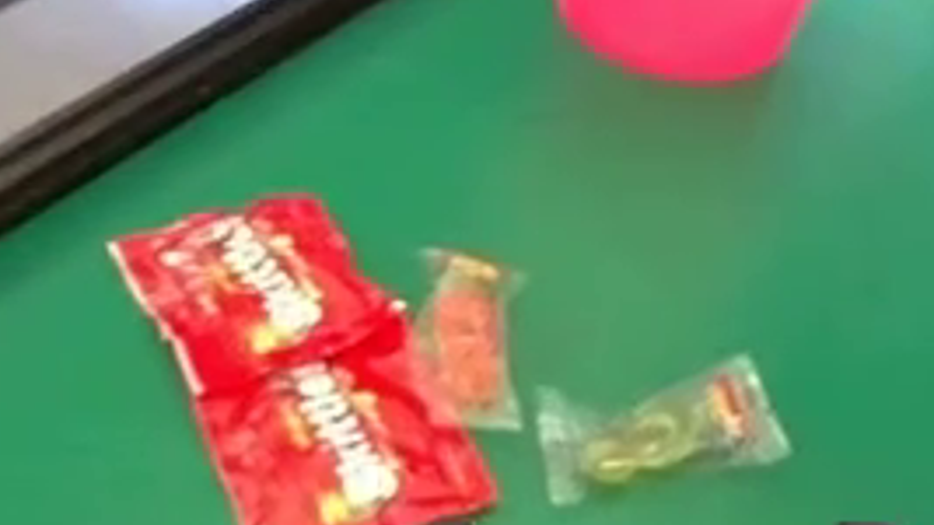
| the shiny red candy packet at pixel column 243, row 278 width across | 6.9 centimeters |
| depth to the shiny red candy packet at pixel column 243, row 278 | 37.8 centimeters |
